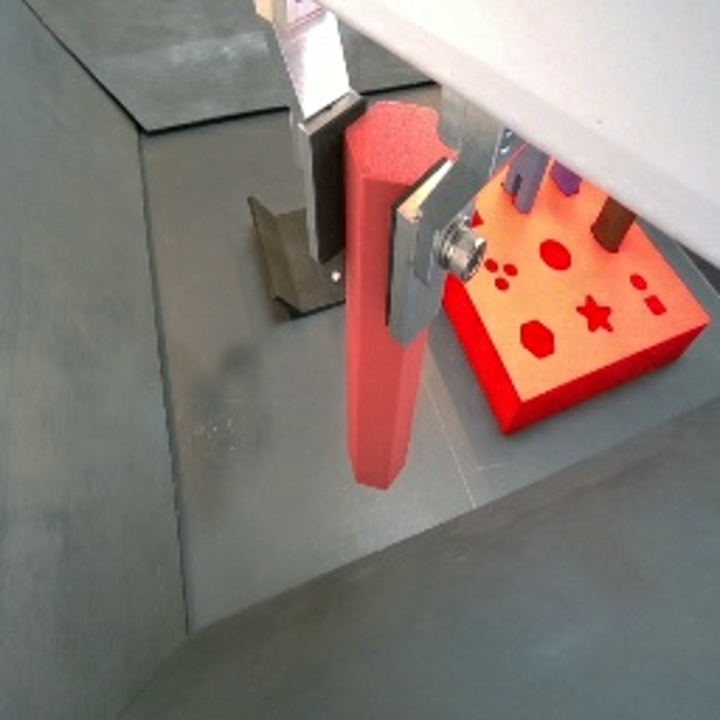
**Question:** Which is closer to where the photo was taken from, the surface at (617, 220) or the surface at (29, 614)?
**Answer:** Depth-wise, of the surface at (617, 220) and the surface at (29, 614), the nearer is the surface at (29, 614).

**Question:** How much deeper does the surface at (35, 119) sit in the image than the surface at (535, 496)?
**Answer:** Along the optical axis, the surface at (35, 119) is offset behind the surface at (535, 496) by 3.1in.

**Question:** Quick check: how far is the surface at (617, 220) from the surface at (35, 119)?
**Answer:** Measured in 3D, the distance from the surface at (617, 220) to the surface at (35, 119) is 24.3in.

